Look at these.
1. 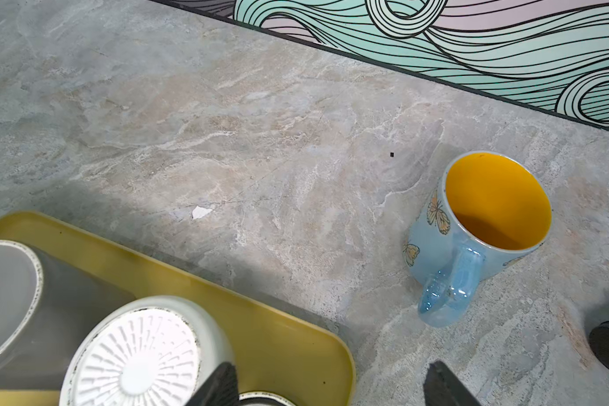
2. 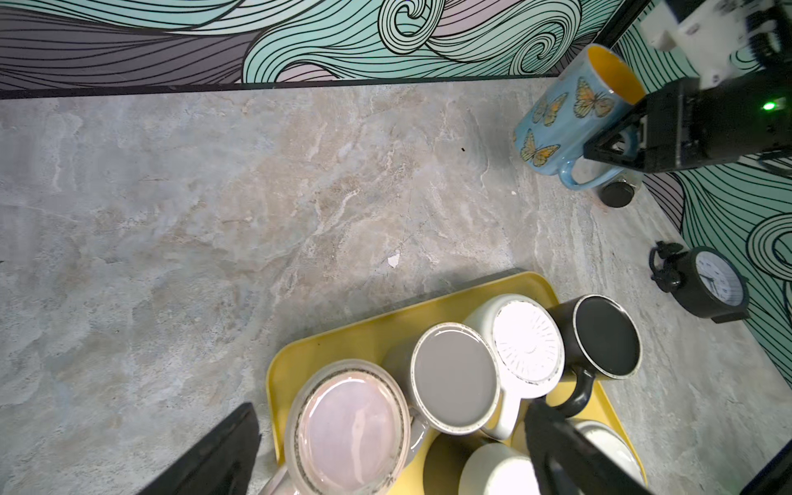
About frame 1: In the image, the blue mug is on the right.
